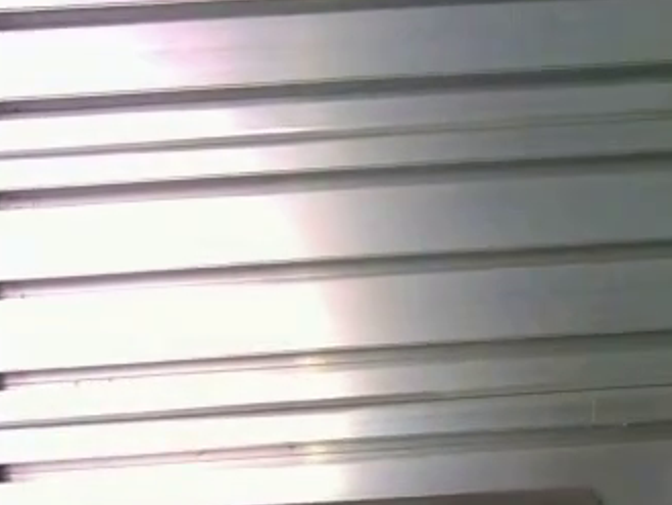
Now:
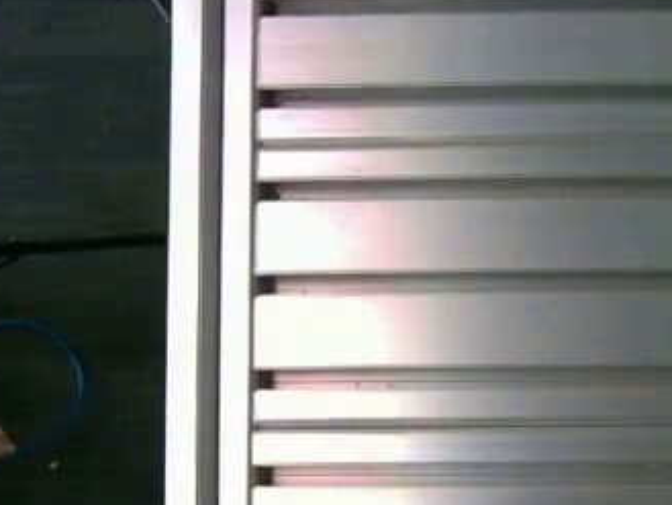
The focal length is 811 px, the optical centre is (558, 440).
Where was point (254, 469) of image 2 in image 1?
out of view
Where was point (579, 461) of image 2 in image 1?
[284, 442]
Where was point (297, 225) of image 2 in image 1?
[8, 233]
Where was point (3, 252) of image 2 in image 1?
out of view
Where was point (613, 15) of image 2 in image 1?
[298, 18]
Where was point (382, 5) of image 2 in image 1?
[78, 18]
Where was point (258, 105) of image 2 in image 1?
out of view
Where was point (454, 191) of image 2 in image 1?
[155, 193]
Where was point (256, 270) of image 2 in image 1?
out of view
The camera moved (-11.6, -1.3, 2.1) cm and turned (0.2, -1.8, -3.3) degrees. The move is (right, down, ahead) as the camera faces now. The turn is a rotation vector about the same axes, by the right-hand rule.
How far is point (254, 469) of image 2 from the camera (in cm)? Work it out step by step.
Same point in image 1: out of view, so can't triangulate
Depth ≈ 33.6 cm
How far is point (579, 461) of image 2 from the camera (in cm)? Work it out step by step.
Same point in image 1: (284, 442)
Lens distortion: small
With the camera's turn undone = (284, 442) rotated by (-0.2, 1.8, 3.3) degrees = (312, 430)
Disparity in x = 312 - 579 = -267 px
Pixels from centre = 312 - 558 = -246 px
Depth = (focal length * move right - pixels from centre * move ahead) / disparity = (811 * (-11.6) - (-246) * 2.1) / (-267) = (-9407.6 - (-516.6)) / (-267) = -8891 / (-267) = 33.3 cm
